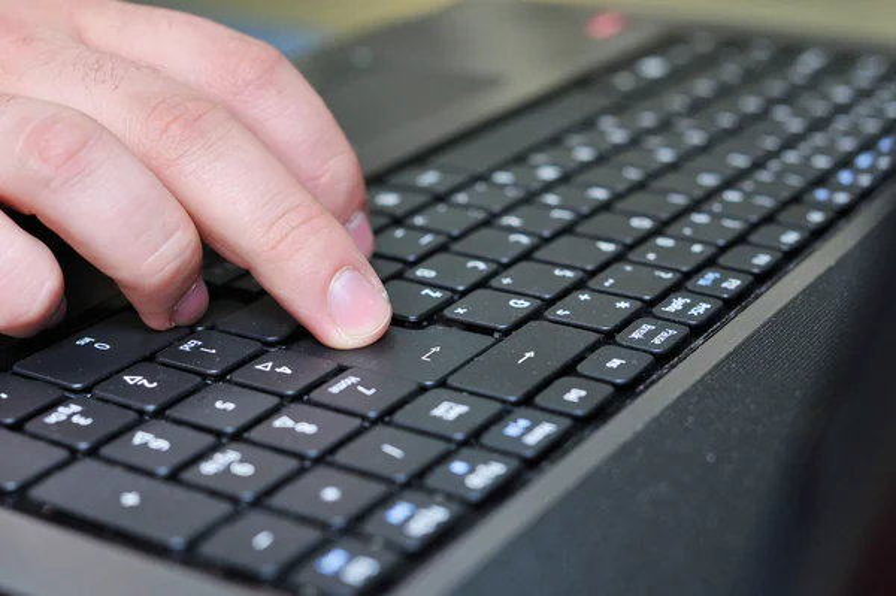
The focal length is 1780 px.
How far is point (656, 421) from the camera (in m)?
0.290
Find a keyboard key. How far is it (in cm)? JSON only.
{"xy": [132, 504], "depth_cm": 27.0}
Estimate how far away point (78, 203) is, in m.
0.319
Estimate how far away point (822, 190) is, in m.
0.396
